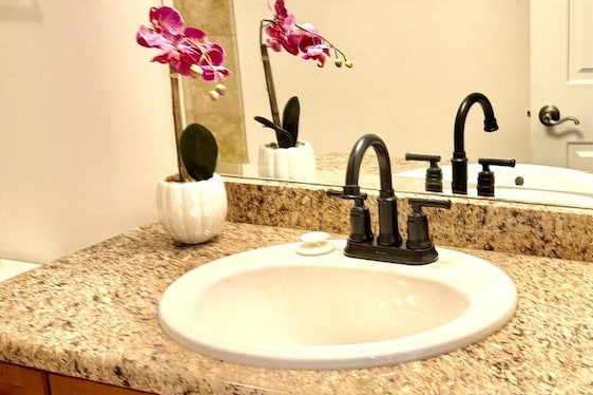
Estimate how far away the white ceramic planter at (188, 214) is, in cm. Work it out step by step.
Endpoints: (189, 179), (189, 245)
Real size ≈ 10.4 cm
Size in the image = 245 − 179 = 66 px
Focal length ≈ 1010 px
Depth = focal length × real size / size in the image = 1010 × 10.4 / 66 = 159.2 cm
